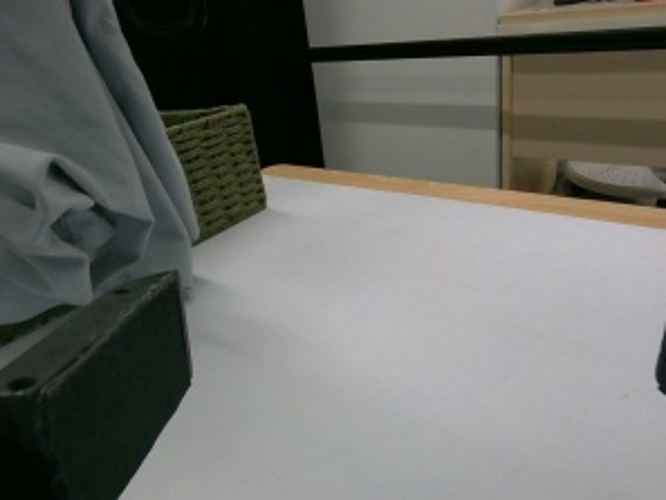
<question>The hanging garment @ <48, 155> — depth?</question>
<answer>It's about 0.293 m away.</answer>
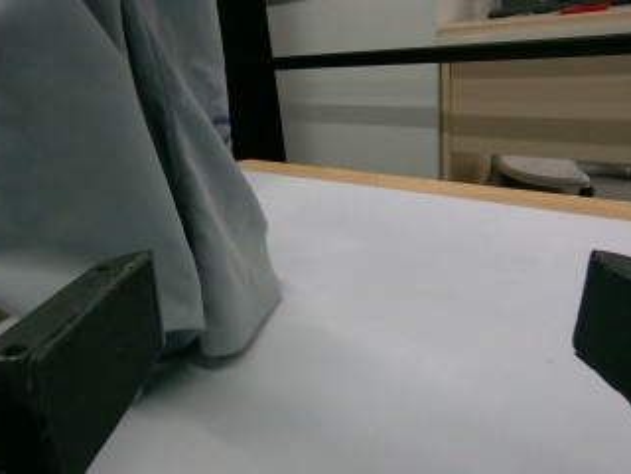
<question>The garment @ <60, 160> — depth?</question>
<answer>It's about 0.209 m away.</answer>
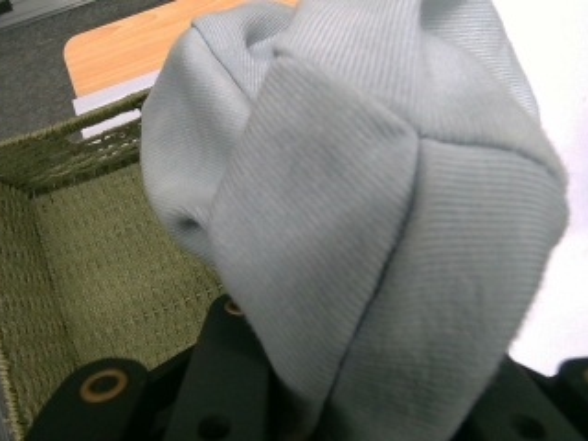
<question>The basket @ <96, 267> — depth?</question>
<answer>It's about 0.424 m away.</answer>
